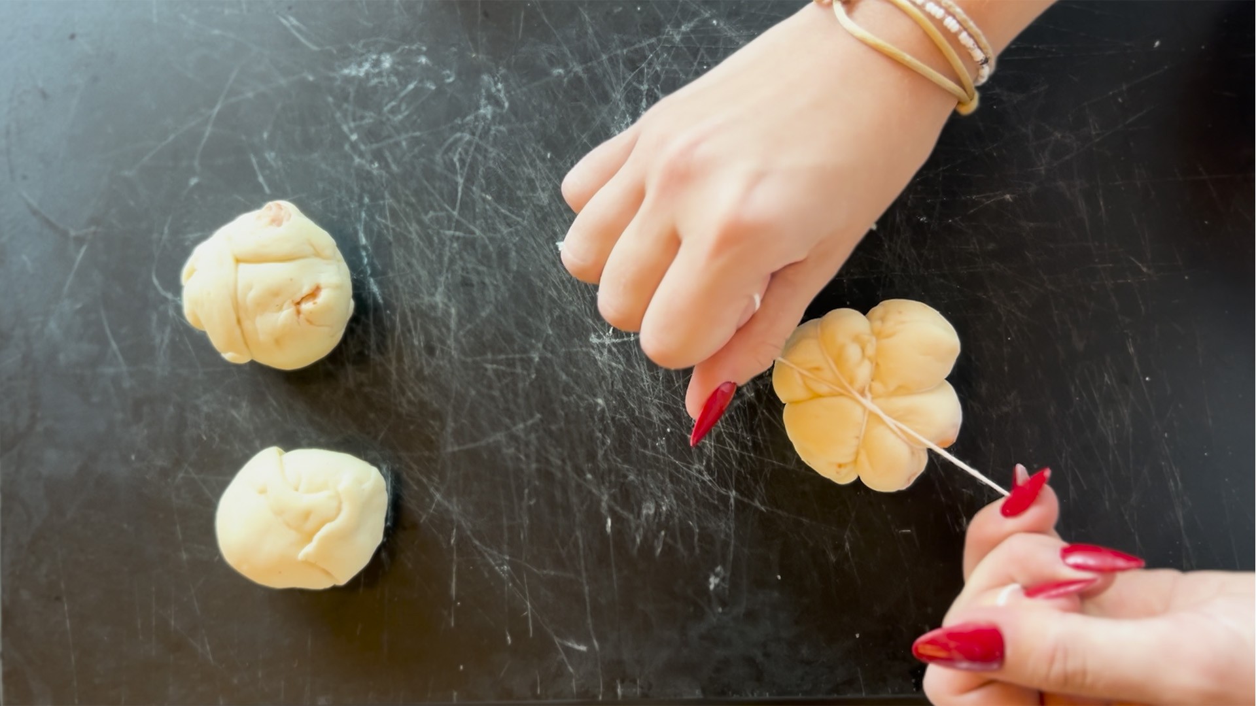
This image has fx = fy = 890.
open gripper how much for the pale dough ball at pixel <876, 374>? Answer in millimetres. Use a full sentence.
In reality, the pale dough ball at pixel <876, 374> is 65 millimetres wide.
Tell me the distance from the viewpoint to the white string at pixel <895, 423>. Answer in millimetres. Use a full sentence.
The distance between the lens and the white string at pixel <895, 423> is 299 millimetres.
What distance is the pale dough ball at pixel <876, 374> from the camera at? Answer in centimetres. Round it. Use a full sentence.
Along the camera's viewing axis, the pale dough ball at pixel <876, 374> is 30 centimetres out.
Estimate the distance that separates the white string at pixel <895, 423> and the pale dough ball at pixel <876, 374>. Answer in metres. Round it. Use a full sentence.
A straight line from the white string at pixel <895, 423> to the pale dough ball at pixel <876, 374> would be 0.02 metres long.
